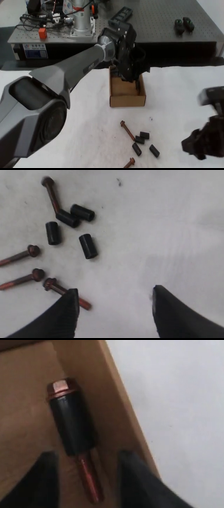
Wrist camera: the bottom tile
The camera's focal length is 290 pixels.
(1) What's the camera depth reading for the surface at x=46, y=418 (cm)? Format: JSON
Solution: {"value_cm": 18.3}
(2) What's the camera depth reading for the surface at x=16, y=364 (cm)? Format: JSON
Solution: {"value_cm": 17.5}
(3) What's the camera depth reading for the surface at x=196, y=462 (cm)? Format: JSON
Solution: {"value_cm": 22.9}
